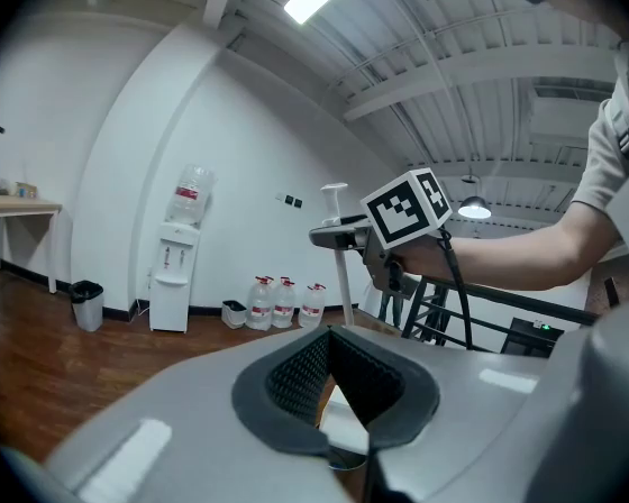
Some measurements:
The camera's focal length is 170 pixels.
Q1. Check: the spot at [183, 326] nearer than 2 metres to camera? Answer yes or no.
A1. Yes.

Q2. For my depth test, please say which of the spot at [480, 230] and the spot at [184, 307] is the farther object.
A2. The spot at [480, 230].

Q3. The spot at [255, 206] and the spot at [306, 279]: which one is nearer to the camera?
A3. The spot at [255, 206].

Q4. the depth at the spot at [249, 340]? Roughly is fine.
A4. Roughly 1.4 metres.

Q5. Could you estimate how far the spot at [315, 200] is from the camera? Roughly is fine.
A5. Roughly 2.0 metres.

